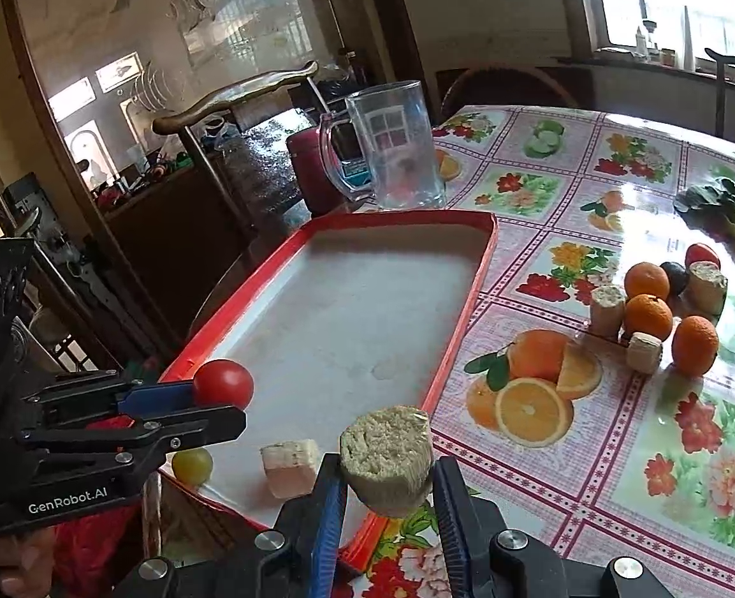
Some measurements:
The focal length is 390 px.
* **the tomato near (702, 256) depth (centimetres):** 22.4
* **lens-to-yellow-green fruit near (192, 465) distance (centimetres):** 21.0
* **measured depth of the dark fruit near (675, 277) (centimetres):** 22.5
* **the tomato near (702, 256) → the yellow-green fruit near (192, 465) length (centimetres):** 39.7
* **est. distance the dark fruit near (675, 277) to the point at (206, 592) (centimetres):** 32.0
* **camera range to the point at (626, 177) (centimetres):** 37.1
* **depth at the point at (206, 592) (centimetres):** 5.8
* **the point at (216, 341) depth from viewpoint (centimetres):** 32.1
